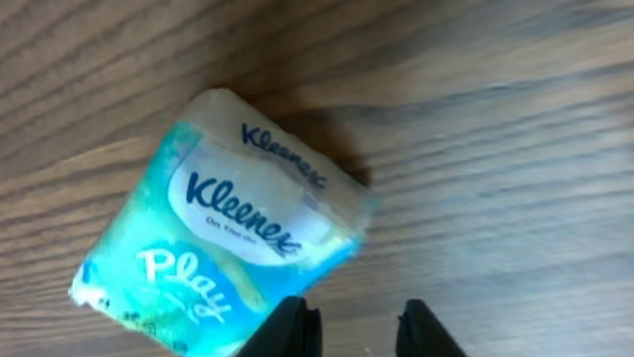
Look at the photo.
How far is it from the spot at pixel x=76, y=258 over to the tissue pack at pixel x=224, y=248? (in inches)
3.3 inches
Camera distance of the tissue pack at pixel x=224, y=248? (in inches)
4.7 inches
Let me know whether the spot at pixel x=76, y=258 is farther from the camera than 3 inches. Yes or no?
yes
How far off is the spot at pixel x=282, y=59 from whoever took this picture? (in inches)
4.7 inches
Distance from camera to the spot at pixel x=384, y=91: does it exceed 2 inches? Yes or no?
yes
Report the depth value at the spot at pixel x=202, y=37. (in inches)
4.8 inches
